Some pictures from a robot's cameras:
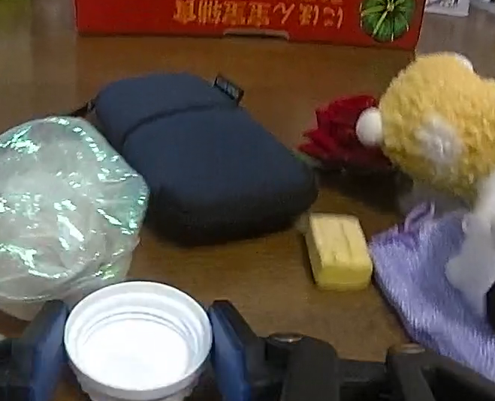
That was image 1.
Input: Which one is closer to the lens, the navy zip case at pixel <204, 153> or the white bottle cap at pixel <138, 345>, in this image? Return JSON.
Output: {"value": "white bottle cap"}
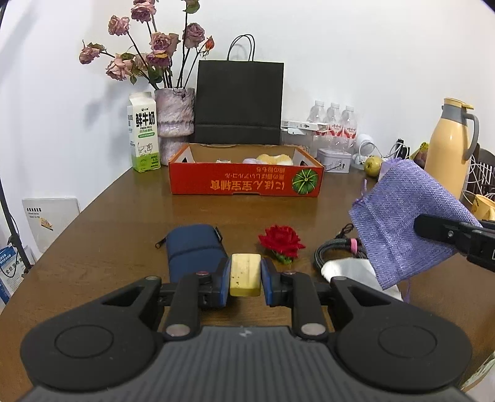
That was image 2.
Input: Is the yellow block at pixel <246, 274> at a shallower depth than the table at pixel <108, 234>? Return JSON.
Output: {"value": true}
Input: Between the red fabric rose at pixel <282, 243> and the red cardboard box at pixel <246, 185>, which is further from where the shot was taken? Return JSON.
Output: {"value": "red cardboard box"}
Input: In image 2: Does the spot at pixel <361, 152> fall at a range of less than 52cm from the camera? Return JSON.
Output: {"value": false}
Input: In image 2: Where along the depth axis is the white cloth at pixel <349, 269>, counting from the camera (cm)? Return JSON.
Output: {"value_cm": 27.6}
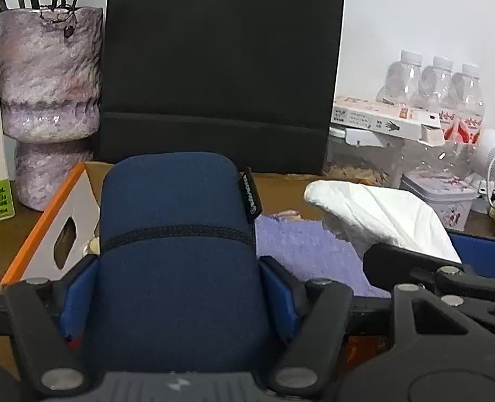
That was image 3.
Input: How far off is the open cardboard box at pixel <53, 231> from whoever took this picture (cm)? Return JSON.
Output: {"value_cm": 30.6}
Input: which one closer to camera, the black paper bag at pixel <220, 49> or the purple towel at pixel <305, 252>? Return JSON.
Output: {"value": "purple towel"}
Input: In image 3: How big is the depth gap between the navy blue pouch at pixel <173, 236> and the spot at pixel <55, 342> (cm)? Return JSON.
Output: {"value_cm": 7.1}
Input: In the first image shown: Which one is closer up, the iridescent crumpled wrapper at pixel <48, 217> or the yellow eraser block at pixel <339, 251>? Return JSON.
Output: {"value": "iridescent crumpled wrapper"}
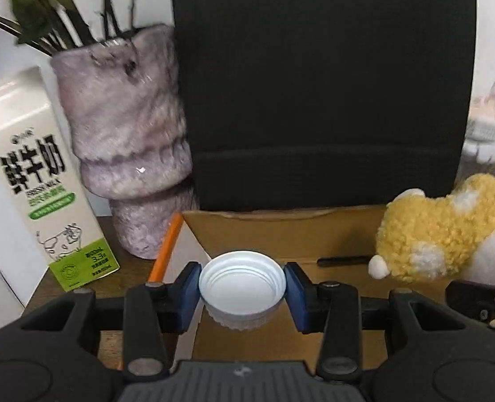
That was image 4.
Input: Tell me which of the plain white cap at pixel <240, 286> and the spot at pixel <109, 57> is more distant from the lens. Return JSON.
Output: {"value": "spot at pixel <109, 57>"}
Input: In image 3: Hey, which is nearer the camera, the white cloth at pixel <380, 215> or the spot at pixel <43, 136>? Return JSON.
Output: {"value": "white cloth at pixel <380, 215>"}
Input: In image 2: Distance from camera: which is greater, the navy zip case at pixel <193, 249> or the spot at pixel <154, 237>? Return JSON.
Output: {"value": "spot at pixel <154, 237>"}
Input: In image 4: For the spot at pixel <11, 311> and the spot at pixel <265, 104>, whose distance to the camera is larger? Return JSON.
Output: {"value": "spot at pixel <11, 311>"}
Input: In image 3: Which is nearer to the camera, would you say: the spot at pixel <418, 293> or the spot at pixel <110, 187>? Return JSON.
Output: {"value": "spot at pixel <418, 293>"}
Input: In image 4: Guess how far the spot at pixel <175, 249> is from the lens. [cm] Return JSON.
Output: {"value_cm": 28.8}
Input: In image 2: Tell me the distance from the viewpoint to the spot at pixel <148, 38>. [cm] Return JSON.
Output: {"value_cm": 58.9}
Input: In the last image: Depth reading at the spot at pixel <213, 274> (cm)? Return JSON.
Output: {"value_cm": 13.9}
